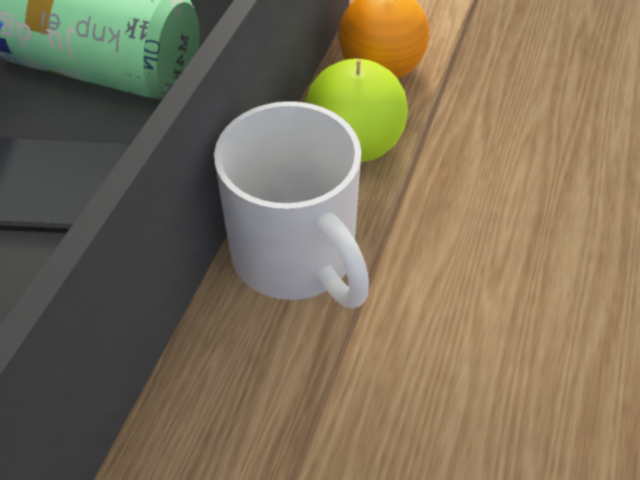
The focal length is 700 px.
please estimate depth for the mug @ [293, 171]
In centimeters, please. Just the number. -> 42
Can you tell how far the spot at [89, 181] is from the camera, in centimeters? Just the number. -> 44
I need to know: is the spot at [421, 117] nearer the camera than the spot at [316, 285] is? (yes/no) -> No.
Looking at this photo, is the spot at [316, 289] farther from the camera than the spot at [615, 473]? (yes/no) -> No.
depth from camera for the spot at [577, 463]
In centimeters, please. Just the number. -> 120
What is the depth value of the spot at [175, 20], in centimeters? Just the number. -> 46
